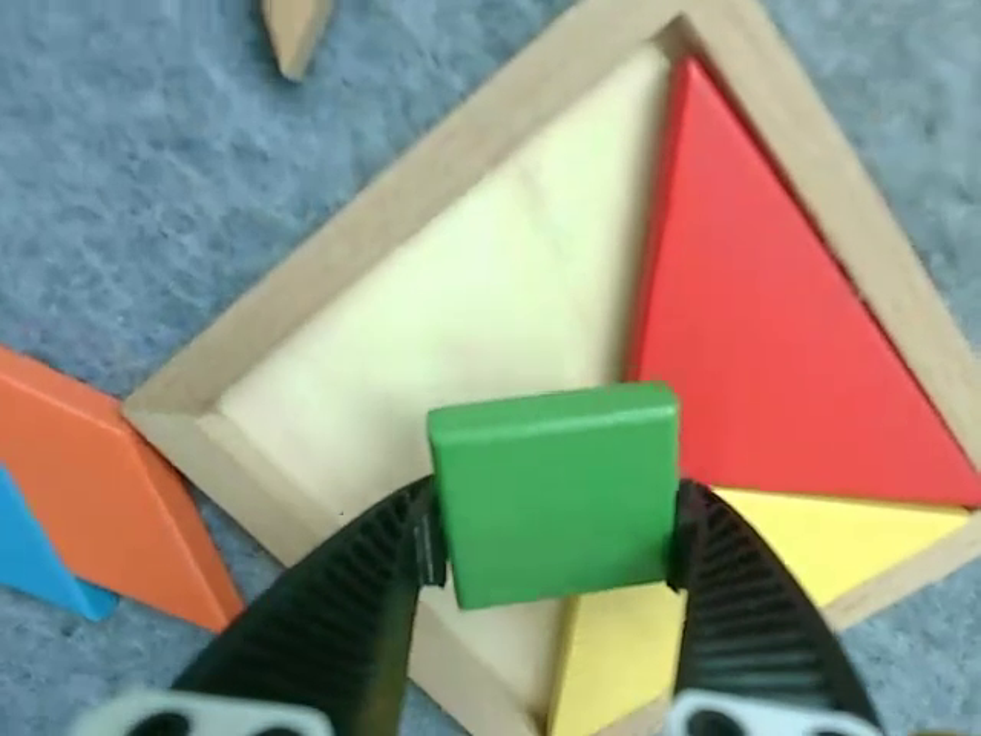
- Does the green square sit sideways between the yellow triangle at (797, 543) and the image's left edge?
= yes
- Shove the red triangle at (767, 370) toward the green square: does it go right or left in this picture?
= left
- If the photo is trimmed a little at a time from the bottom, which of the green square or the red triangle at (767, 370) gets cut off first?
= the green square
